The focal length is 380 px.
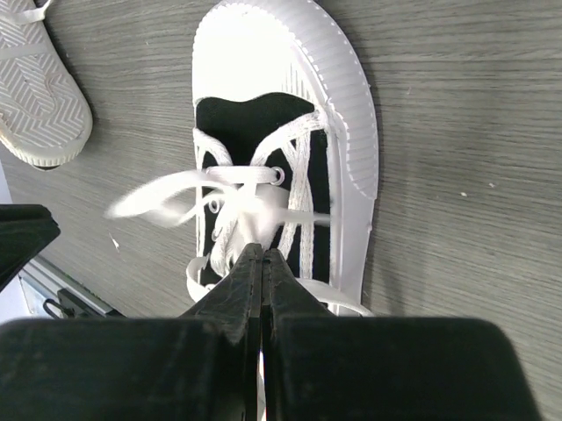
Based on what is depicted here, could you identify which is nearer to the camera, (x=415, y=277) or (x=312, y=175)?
(x=312, y=175)

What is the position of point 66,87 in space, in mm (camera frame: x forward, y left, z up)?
(329, 190, 109)

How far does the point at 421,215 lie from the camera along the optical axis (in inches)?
7.18

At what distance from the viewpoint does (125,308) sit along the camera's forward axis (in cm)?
43.5

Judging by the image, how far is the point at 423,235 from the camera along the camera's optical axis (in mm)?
185

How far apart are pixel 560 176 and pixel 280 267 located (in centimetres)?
11.3

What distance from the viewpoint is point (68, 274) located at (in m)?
0.523

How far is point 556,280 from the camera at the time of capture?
156 millimetres

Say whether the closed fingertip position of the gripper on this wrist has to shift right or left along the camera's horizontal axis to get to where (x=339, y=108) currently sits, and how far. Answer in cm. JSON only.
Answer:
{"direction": "right", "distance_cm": 3.2}

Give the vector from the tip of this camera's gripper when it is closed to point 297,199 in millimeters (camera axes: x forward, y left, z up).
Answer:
(18, -14, 22)

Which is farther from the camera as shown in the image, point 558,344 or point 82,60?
point 82,60

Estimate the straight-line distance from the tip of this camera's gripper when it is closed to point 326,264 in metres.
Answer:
0.039

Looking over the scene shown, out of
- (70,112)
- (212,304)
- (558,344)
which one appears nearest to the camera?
(212,304)

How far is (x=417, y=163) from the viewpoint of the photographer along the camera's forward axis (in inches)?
6.93

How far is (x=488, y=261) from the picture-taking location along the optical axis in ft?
0.558

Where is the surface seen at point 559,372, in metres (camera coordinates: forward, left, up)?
(0.166, -0.121, -0.070)

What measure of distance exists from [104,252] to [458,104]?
39.2 cm

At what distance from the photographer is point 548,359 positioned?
6.56 inches

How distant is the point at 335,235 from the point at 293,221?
2.0 cm

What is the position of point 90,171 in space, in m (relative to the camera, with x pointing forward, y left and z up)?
(0.384, 0.196, 0.040)

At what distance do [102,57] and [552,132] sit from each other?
1.034 ft

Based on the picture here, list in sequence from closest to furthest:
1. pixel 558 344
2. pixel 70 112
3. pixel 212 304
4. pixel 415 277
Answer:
pixel 212 304, pixel 558 344, pixel 415 277, pixel 70 112

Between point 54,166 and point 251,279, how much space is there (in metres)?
0.310

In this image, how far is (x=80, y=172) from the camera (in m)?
0.400

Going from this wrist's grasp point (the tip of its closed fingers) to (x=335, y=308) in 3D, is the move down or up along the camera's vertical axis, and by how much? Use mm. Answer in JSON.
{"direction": "down", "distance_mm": 30}

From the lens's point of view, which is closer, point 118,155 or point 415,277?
point 415,277

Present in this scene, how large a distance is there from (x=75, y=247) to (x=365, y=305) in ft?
1.329
